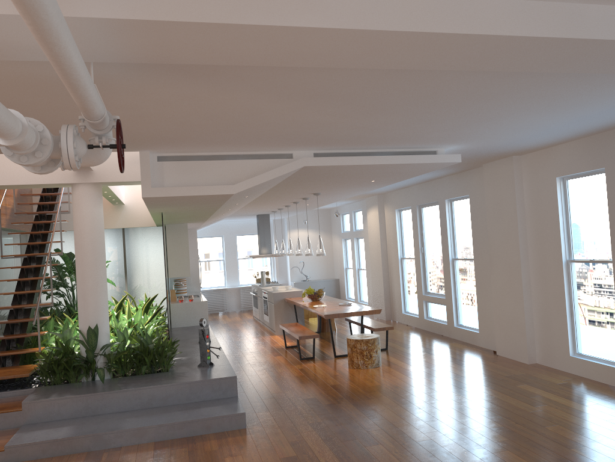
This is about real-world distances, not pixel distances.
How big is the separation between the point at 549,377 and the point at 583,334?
63 centimetres

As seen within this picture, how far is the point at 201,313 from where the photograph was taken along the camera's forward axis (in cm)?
987

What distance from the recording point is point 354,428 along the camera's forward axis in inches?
194

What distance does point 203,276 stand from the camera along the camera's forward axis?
15009mm

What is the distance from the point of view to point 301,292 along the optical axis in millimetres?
10585

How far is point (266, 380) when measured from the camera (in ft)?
22.7

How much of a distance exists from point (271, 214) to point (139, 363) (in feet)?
23.5

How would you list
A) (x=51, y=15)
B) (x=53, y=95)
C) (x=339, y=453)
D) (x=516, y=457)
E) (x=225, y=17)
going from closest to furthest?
(x=51, y=15) → (x=225, y=17) → (x=53, y=95) → (x=516, y=457) → (x=339, y=453)

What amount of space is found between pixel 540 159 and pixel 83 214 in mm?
5503

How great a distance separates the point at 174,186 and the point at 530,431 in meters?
3.95

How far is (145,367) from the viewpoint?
5991 mm

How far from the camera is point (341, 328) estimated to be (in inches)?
422

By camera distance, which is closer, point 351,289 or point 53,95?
point 53,95

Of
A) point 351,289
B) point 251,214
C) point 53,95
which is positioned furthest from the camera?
point 351,289

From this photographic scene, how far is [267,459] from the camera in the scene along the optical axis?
14.2ft

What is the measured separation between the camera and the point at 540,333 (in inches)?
268

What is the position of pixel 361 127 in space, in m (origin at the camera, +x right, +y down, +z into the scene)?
(0.47, -0.90, 4.63)

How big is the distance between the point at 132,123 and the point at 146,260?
22.1ft

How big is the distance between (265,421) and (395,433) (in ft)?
4.32

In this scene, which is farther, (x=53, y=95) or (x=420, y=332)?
(x=420, y=332)

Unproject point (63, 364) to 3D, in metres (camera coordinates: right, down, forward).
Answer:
(-2.63, 1.43, 5.74)

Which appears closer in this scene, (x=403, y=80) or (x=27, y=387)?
(x=403, y=80)

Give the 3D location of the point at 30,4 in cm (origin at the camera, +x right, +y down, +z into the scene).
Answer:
(-71, -58, 137)
